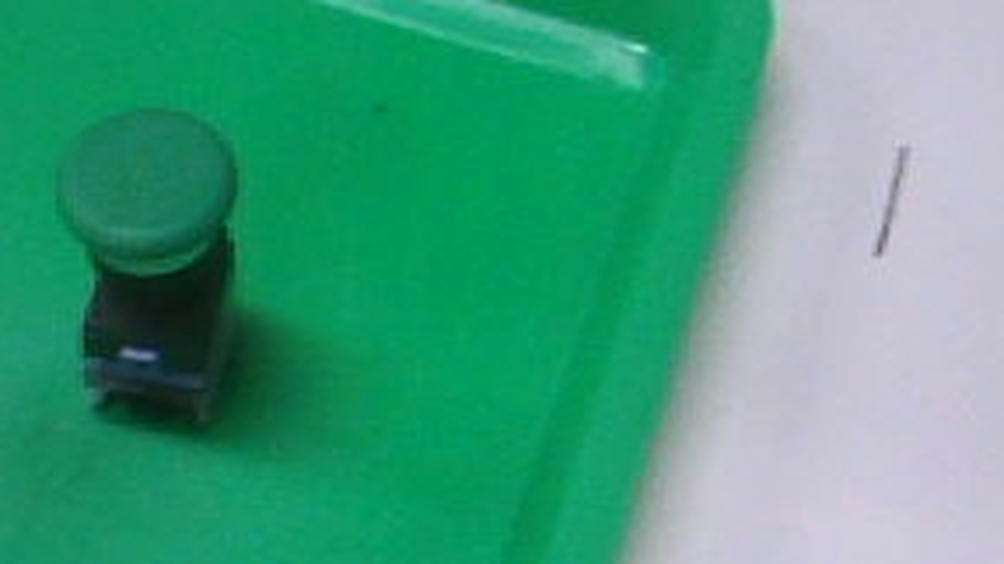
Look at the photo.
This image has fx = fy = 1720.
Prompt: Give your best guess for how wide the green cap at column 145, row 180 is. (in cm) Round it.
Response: Somewhere near 4 cm.

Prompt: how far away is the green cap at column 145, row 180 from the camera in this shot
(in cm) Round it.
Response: The depth is 35 cm.

